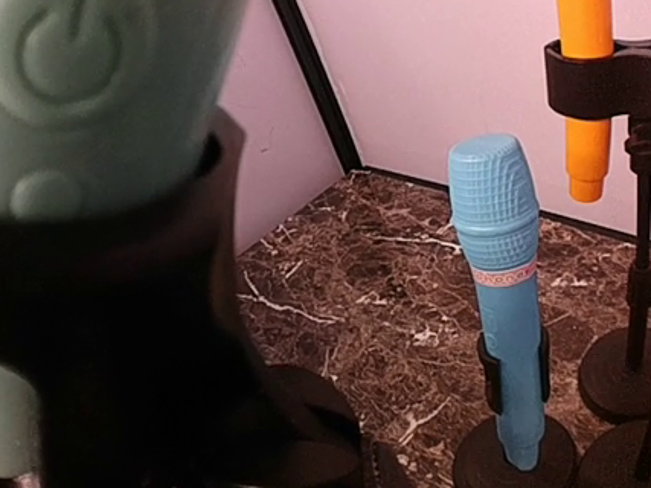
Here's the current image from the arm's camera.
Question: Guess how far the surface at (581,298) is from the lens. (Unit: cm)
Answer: Approximately 54.1 centimeters.

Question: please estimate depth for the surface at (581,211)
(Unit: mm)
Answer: Approximately 645 millimeters.

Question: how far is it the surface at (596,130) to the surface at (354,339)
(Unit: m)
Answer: Approximately 0.408 meters.

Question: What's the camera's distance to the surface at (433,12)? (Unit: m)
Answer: Approximately 0.635 meters.

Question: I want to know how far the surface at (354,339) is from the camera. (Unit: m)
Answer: Approximately 0.631 meters.

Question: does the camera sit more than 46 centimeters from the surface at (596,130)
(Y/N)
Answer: N.

